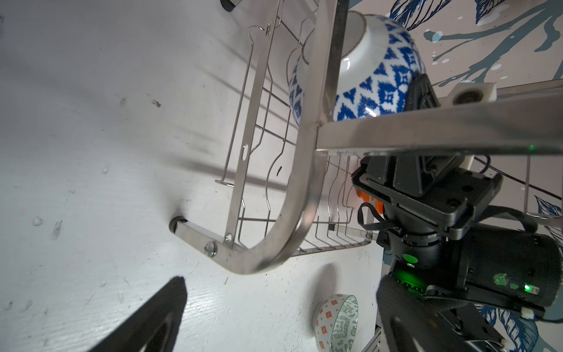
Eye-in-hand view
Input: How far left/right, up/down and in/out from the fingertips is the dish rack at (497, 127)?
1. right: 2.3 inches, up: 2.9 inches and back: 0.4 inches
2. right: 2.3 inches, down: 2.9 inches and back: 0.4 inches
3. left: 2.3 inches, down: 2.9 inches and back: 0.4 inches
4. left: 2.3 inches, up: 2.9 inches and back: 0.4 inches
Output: 1. right: 2.3 inches, up: 2.9 inches and back: 0.4 inches
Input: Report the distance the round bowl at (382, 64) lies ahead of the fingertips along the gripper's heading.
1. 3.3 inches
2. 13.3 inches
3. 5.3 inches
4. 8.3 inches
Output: 1. 3.3 inches
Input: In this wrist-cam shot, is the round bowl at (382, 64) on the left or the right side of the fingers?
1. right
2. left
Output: 1. right
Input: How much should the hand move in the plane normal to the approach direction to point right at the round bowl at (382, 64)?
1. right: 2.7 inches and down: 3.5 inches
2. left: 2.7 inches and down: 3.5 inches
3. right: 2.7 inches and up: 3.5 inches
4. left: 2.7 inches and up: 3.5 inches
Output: 3. right: 2.7 inches and up: 3.5 inches
